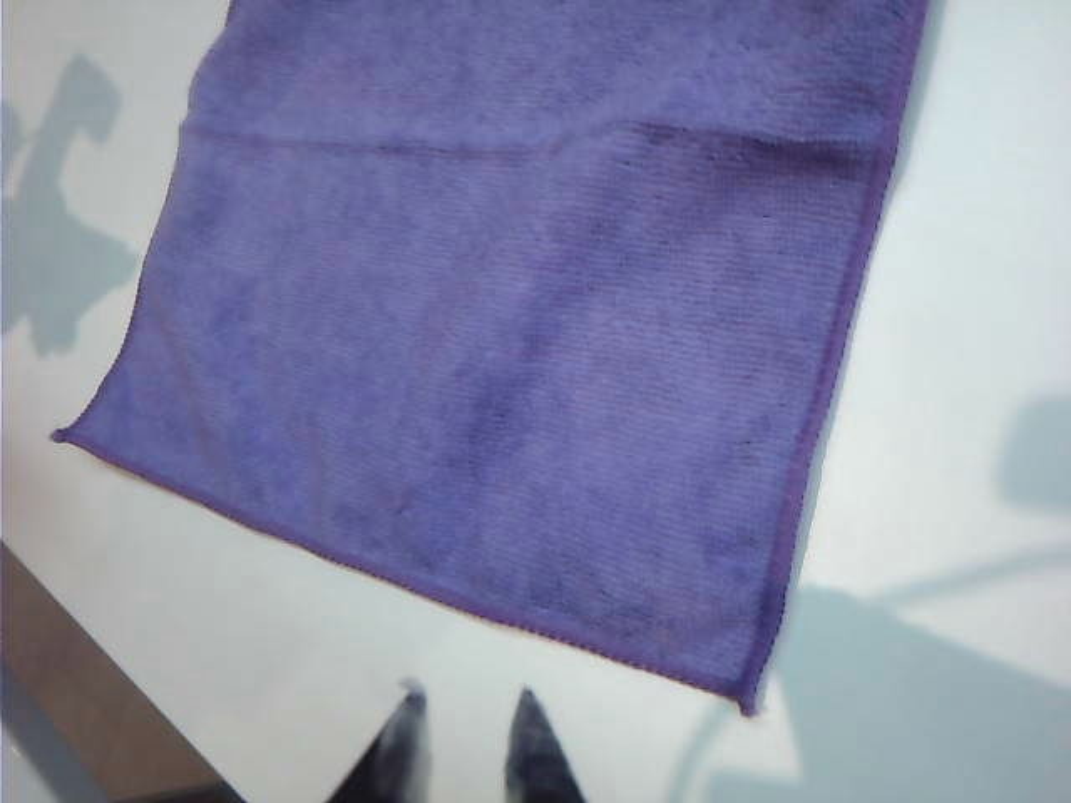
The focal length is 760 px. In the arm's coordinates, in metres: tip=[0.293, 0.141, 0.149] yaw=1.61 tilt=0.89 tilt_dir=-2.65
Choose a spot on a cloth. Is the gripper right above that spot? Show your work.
Cloth: pixel (504, 335)
Spot straight below the gripper: (731, 636)
Gap right in the picture ≈ -0.071 m
Gap up in the picture ≈ 0.090 m
Picture right, in the arm's axes = (cos(yaw), sin(yaw)) = (cos(1.61), sin(1.61)) = (-0.039, 0.999)
Picture up, in the arm's axes = (-sin(yaw), cos(yaw)) = (-0.999, -0.039)
Move = gap right × picture right + gap up × picture up = -0.071 × (-0.039, 0.999) + 0.090 × (-0.999, -0.039) = (-0.087, -0.074) m
Goal = tip + move = (0.293, 0.141) + (-0.087, -0.074) = (0.206, 0.067) m
Length of the move = √((-0.087)² + (-0.074)²) = 0.114 m
Lined up (within 0.02 m)? 0.114 ≥ 0.02, so no
